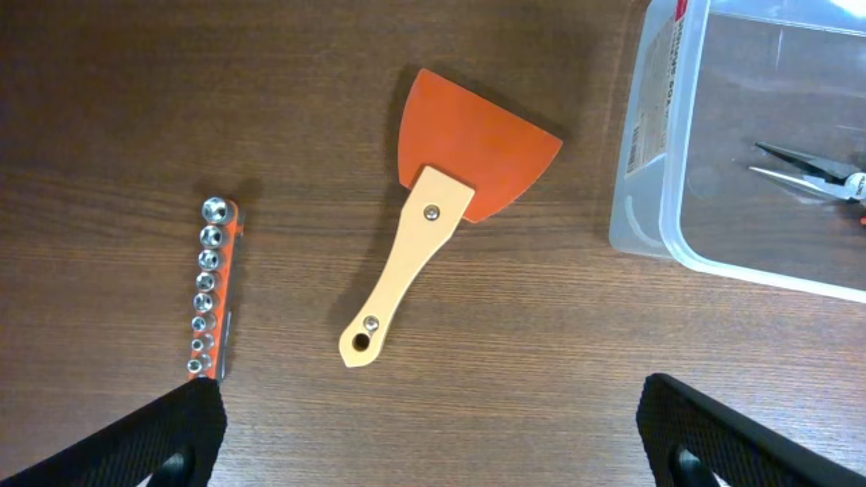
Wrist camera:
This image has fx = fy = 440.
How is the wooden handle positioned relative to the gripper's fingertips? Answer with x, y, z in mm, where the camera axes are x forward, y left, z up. (168, -4, 62)
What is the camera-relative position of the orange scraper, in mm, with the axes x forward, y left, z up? (267, -26, 54)
